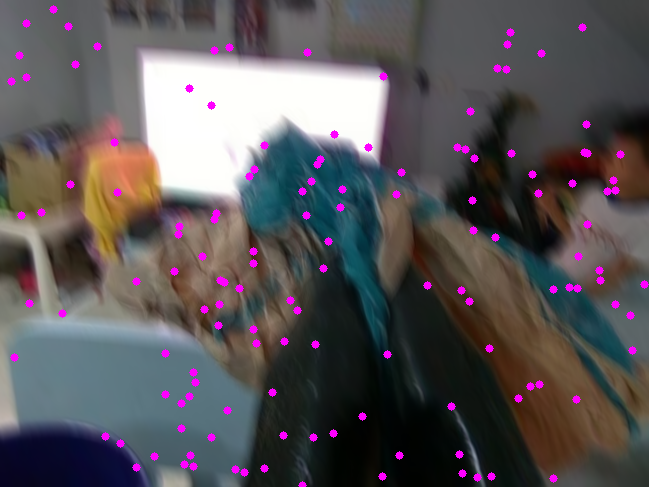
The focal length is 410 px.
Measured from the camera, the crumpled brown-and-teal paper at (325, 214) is 11 cm away.
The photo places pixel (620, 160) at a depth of 110 cm.
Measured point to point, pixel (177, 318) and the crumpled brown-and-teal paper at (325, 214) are 6 cm apart.
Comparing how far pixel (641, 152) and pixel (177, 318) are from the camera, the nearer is pixel (177, 318).
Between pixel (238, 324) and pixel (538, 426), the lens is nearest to pixel (538, 426).
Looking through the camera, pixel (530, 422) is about 9 cm away.
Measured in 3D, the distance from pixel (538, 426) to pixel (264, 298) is 7 cm.
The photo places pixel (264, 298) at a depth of 11 cm.
